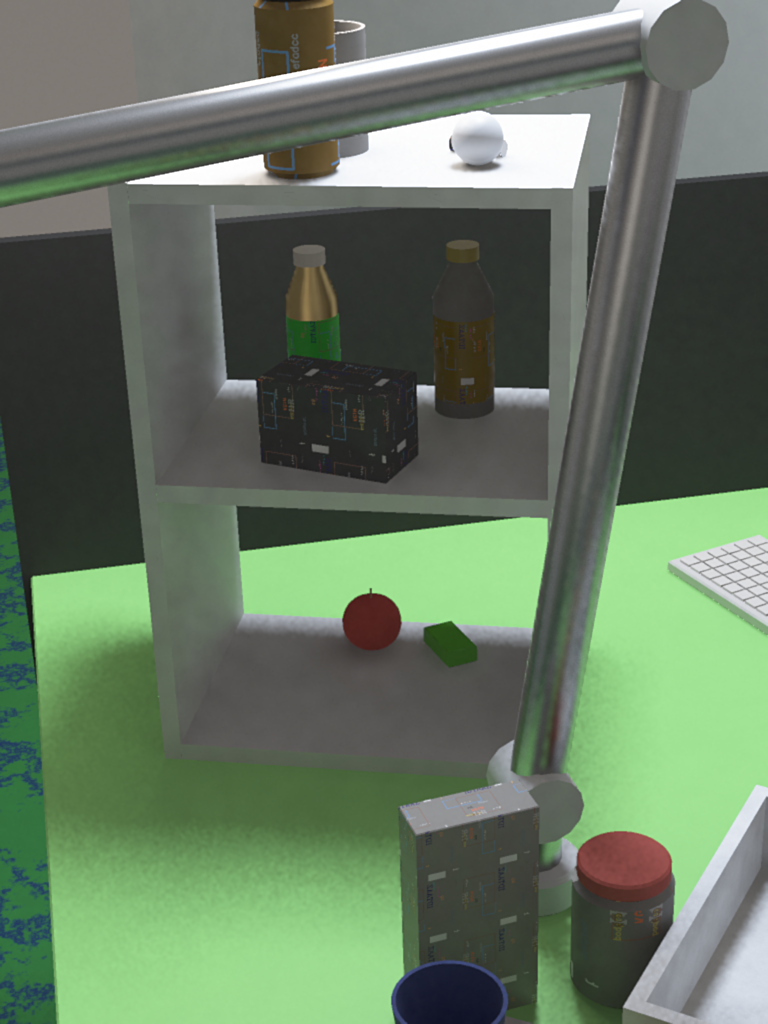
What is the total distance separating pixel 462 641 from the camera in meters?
1.74

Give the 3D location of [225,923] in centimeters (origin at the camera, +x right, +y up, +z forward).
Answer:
(-12.9, -33.6, 140.1)

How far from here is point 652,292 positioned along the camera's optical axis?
121.4cm

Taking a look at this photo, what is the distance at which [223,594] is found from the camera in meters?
1.75

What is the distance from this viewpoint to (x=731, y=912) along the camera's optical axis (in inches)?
54.16

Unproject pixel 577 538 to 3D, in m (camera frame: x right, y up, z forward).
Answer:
(0.144, -0.020, 1.276)

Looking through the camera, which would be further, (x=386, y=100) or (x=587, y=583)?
(x=587, y=583)

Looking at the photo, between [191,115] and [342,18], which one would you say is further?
[342,18]

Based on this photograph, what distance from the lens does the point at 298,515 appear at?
2.01m

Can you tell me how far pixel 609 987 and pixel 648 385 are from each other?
3.020ft

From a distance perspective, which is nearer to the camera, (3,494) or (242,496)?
(242,496)

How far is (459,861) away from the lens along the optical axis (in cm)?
122.4

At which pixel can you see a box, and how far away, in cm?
[338, 418], 148.2 cm

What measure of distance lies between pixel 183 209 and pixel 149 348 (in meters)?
0.16

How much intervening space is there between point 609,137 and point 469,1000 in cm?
332.8

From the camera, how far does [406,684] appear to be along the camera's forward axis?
170.0 cm

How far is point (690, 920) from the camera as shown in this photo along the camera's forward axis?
1.27 m

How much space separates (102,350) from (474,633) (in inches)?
20.15
